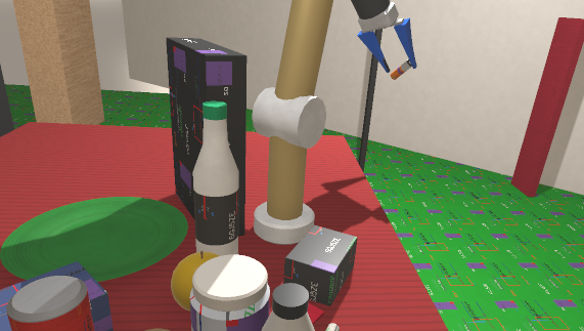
Q1. Does the box @ x=321, y=263 sit beyond the 0.2 m mark from the camera? Return a boolean.
A1. True

Q2. Does the bottle @ x=216, y=187 sit beyond the 1 m mark from the camera? Return a boolean.
A2. False

Q3. Does the spot at x=342, y=291 sit beyond the 0.2 m mark from the camera? Return a boolean.
A3. True

Q4. Does the spot at x=8, y=264 sit beyond the 0.38 m mark from the camera? Return a boolean.
A4. True

Q5. Does the spot at x=207, y=212 sit beyond the 0.29 m mark from the camera? Return a boolean.
A5. True

Q6. Does the spot at x=137, y=307 sit beyond the 0.3 m mark from the camera? Return a boolean.
A6. True

Q7. How far back from the lens is the spot at x=385, y=190 (meters)? Digits only.
A7. 2.721

Q8. So how far away from us is the spot at x=31, y=243 in this picture (meters)? Digits only.
A8. 0.614

